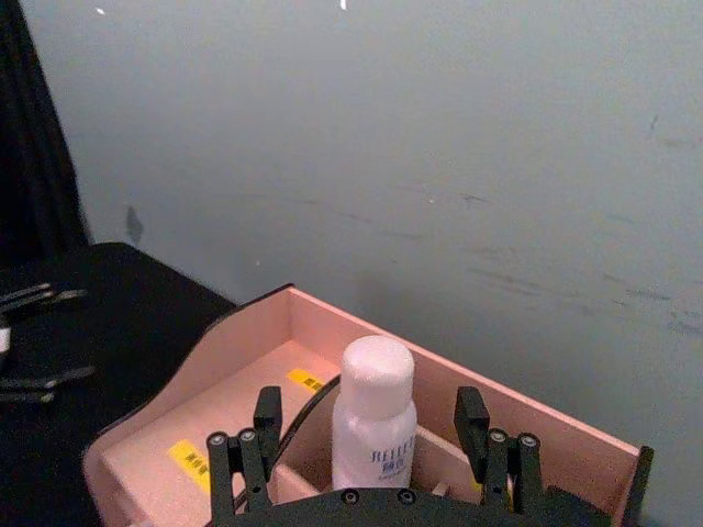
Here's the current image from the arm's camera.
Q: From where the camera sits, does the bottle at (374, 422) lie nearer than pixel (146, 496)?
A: Yep
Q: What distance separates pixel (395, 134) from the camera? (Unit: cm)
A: 36.3 centimeters
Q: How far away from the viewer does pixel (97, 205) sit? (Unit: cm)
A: 84.3 centimeters
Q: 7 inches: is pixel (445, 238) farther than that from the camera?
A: Yep
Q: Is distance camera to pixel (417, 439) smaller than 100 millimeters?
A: Nope
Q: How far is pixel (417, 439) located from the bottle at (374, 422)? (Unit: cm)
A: 6.0 centimeters
